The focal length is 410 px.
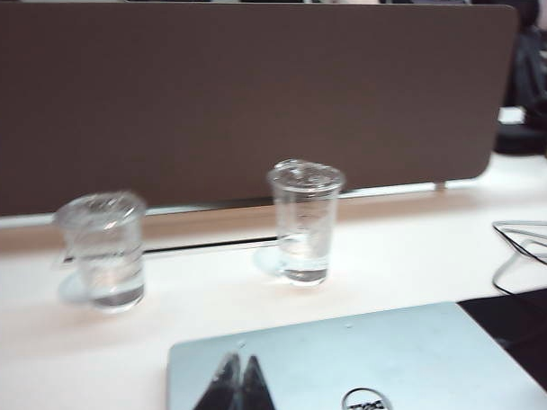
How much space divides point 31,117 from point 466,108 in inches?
29.06

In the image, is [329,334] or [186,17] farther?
[186,17]

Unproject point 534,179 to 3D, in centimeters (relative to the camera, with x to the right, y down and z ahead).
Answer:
(58.4, -5.7, 90.4)

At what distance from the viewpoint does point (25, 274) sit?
0.570 m

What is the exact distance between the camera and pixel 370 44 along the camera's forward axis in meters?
0.673

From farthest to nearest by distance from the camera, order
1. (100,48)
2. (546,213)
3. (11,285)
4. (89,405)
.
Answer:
(546,213) > (100,48) > (11,285) > (89,405)

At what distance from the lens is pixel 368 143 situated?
2.471ft

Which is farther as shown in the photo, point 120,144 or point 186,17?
point 120,144

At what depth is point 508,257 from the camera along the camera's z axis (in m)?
0.603

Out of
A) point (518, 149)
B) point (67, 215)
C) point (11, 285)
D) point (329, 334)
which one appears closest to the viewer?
point (329, 334)

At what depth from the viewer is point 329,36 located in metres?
0.654

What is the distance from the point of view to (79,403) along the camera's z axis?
374 mm

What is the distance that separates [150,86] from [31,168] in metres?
0.229

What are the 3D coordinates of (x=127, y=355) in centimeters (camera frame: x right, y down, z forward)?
(-15.1, 15.6, 42.9)

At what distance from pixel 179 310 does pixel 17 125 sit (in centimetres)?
38.5

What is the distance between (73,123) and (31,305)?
278 millimetres

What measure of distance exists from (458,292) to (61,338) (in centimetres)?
47.5

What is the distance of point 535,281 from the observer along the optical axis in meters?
0.546

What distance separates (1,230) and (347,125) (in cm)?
61.2

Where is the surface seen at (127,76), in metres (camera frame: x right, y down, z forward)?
(-0.219, -0.192, 0.621)

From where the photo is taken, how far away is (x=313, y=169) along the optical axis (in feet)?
1.702

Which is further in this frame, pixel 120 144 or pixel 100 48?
pixel 120 144

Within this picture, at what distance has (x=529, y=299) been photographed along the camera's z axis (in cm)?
50.3
